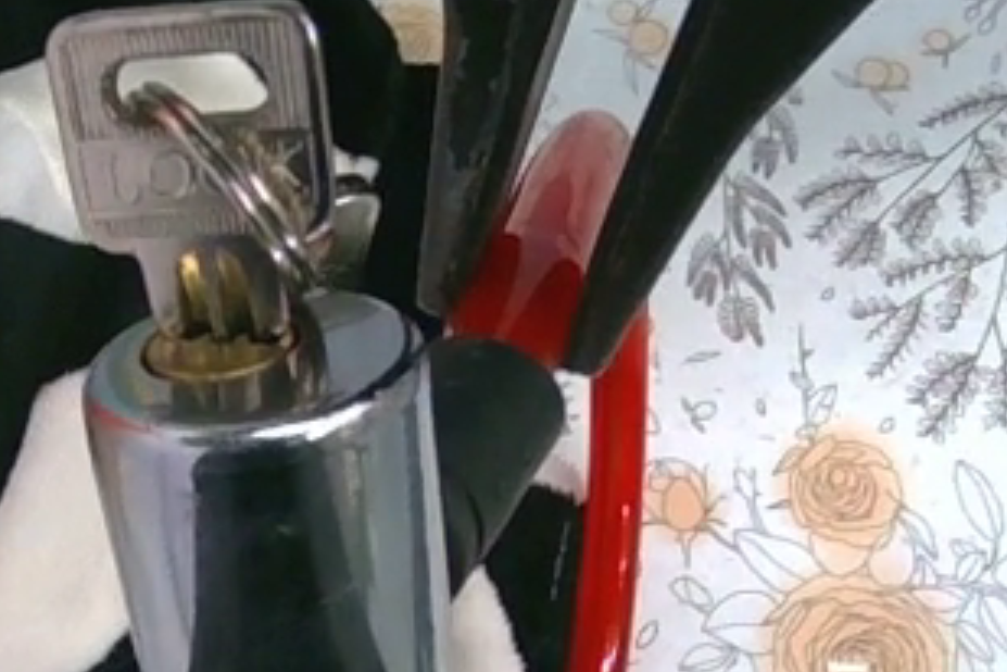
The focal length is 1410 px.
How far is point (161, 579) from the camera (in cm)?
10.1
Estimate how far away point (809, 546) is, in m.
0.328
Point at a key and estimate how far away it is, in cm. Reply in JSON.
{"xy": [197, 164], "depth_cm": 9.7}
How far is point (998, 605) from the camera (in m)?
0.318
